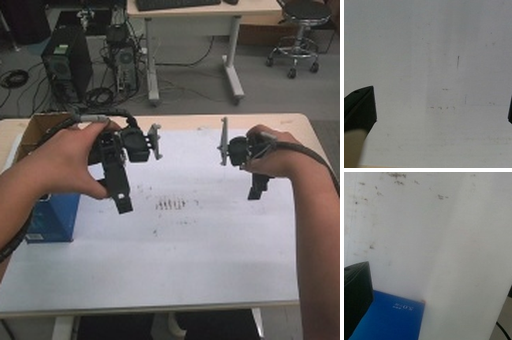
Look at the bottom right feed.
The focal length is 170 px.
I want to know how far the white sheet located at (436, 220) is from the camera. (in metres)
The depth is 0.280 metres.
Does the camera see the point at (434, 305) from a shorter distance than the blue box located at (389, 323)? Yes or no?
No.
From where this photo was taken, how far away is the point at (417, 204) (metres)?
About 0.276 metres from the camera.
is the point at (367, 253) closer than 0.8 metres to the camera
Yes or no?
Yes.
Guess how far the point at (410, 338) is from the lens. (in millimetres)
239 millimetres, roughly.
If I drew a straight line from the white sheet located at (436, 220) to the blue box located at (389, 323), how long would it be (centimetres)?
Looks like 17.4 centimetres.
